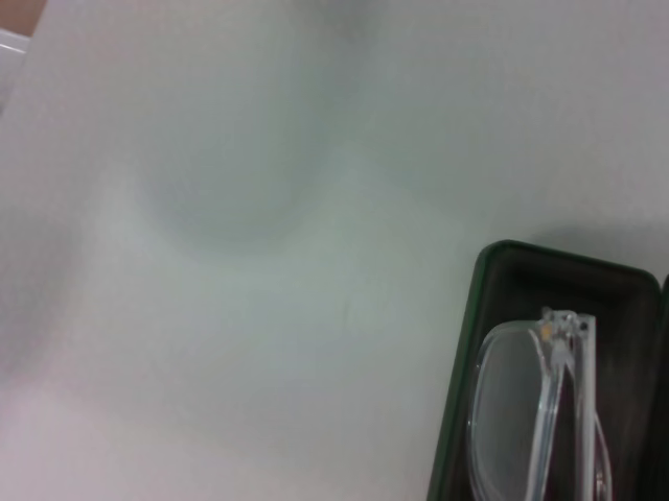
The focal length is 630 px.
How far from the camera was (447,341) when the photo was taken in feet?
0.799

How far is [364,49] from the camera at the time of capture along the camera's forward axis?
0.250 meters

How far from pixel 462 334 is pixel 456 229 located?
0.135ft

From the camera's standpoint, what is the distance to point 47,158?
0.791 ft

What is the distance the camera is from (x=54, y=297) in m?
0.237

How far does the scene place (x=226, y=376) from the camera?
0.238m

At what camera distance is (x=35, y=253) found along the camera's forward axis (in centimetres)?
23.8

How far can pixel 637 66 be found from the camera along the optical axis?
0.843 feet

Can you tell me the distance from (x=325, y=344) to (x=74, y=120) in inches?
5.04

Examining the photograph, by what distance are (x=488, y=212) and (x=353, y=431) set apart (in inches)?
3.91

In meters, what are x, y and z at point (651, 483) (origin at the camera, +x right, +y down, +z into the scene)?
(0.115, 0.086, 0.237)

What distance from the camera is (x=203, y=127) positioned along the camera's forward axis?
24.5 cm

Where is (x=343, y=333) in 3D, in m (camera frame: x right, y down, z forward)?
(0.001, 0.031, 0.242)

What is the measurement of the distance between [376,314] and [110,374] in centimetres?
10.2

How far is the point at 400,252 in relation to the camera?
0.805 feet

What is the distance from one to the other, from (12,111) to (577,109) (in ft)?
0.719

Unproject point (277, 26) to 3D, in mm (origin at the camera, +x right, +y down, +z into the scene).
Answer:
(-25, -89, 250)

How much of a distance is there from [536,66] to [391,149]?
0.067 m
